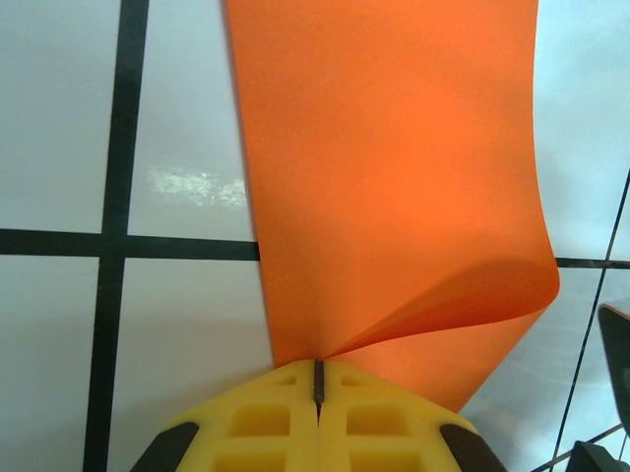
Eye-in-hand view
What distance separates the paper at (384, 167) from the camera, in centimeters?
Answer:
9.3
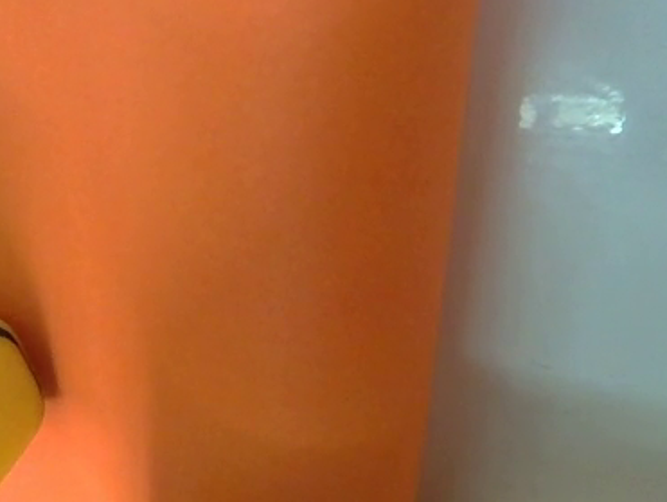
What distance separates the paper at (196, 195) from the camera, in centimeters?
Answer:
7.0
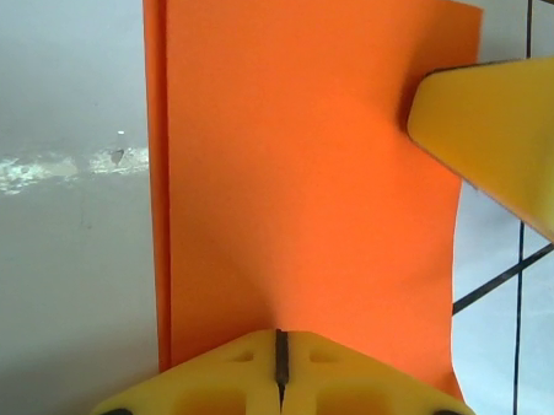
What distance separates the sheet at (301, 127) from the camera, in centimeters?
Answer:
9.6
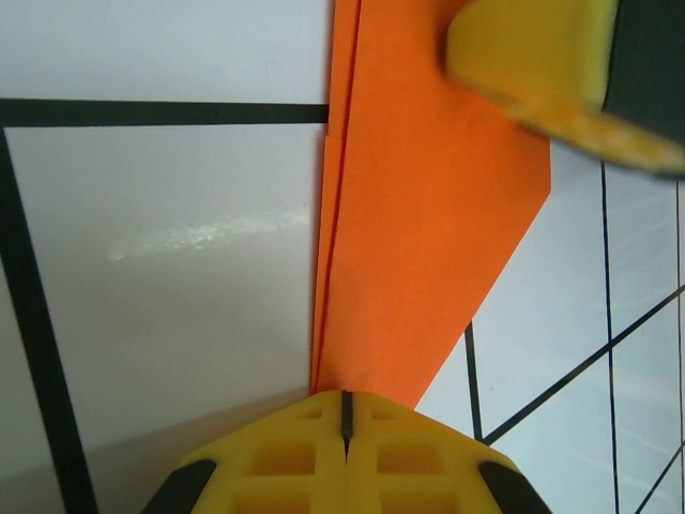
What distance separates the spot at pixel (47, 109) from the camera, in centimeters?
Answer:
6.2
